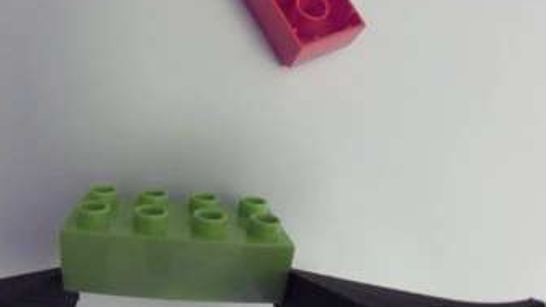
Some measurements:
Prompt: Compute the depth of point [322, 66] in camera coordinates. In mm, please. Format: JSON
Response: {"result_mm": 156}

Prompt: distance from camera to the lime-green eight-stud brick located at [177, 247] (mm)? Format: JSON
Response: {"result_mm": 97}

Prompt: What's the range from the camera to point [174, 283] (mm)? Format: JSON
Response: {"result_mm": 98}

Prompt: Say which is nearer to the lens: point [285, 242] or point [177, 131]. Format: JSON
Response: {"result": "point [285, 242]"}

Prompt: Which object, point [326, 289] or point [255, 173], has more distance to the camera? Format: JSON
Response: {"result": "point [255, 173]"}

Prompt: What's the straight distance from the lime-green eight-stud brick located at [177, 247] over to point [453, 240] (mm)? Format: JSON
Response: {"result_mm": 129}

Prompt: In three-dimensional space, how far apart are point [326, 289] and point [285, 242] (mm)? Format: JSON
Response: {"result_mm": 26}

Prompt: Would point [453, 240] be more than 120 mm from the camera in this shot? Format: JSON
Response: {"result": true}

